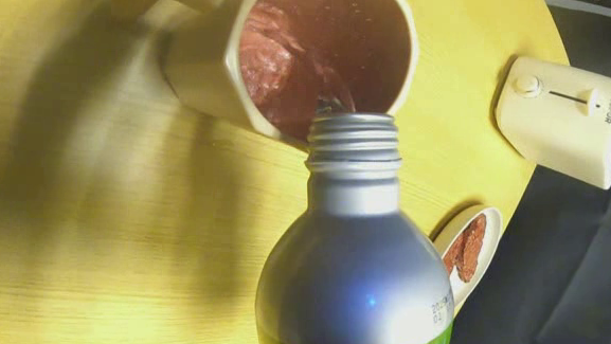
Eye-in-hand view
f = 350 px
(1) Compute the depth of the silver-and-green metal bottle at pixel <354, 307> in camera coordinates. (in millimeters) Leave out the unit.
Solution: 77
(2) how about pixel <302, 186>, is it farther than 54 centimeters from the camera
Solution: no
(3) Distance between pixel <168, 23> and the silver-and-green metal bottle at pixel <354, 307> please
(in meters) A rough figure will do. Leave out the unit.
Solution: 0.21
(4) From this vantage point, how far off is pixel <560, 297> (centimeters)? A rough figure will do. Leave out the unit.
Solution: 49
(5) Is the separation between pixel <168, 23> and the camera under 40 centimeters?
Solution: yes
